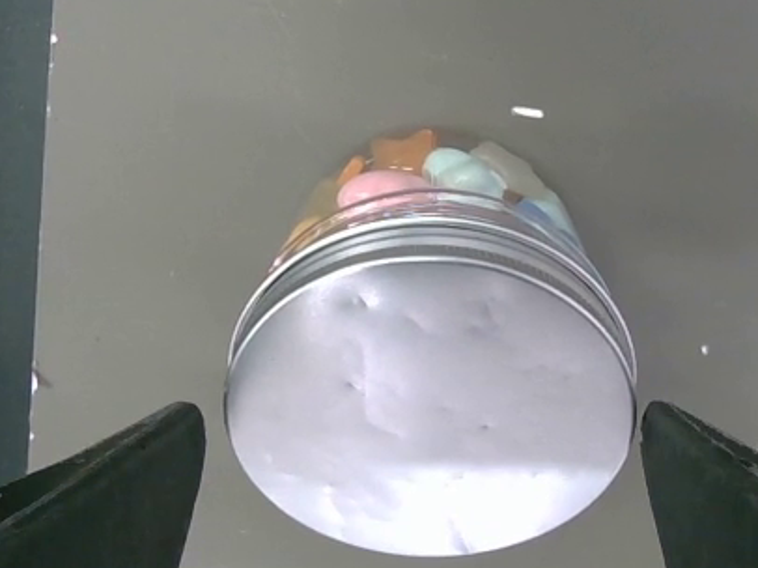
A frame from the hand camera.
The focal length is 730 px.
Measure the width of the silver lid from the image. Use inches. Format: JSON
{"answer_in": 3.1}
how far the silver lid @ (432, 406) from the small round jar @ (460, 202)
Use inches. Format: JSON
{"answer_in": 1.6}
